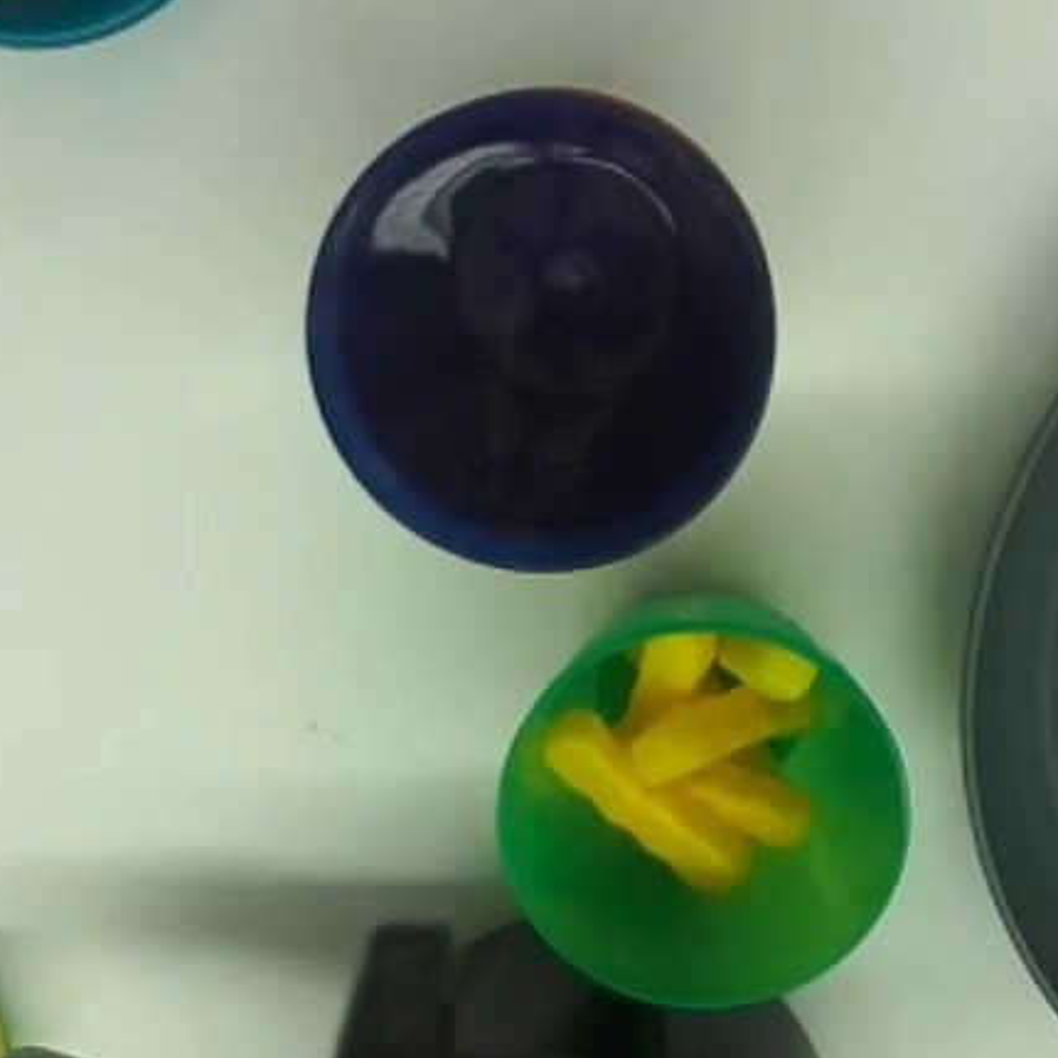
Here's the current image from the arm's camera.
1. how wide would u say the blue dish at [544, 338] is
7.8 centimetres
2. The blue dish at [544, 338] and the green cup at [677, 948]: which one is nearer to the camera?
the blue dish
3. Before I do anything, I need to know how wide the green cup at [677, 948] is.
7.8 centimetres
